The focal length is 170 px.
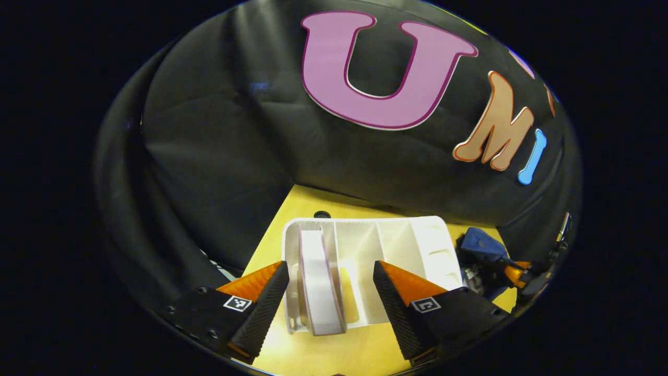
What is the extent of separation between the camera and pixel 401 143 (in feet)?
1.131

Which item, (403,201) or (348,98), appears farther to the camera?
(403,201)

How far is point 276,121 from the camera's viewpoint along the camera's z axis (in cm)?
35.5

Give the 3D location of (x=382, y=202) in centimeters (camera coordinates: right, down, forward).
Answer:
(16.3, 4.3, 54.3)

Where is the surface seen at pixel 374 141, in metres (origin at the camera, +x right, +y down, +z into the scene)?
(0.094, -0.129, 0.359)

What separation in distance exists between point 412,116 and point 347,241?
30.0 cm

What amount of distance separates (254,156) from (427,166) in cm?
46.9

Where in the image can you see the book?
(319, 282)

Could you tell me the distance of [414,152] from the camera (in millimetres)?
356

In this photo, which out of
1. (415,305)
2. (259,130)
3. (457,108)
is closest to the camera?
(415,305)

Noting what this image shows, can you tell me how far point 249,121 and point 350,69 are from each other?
0.274 metres

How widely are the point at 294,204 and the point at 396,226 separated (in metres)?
0.357

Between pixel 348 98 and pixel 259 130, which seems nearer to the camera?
pixel 348 98

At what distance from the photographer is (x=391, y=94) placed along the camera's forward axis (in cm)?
25.3

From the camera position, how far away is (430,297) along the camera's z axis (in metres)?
0.065

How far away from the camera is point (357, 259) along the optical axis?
380 millimetres

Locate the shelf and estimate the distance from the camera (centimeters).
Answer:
[417, 245], 28.1 centimeters

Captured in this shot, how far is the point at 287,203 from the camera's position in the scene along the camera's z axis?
0.556 metres

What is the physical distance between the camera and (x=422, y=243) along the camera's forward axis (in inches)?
11.12
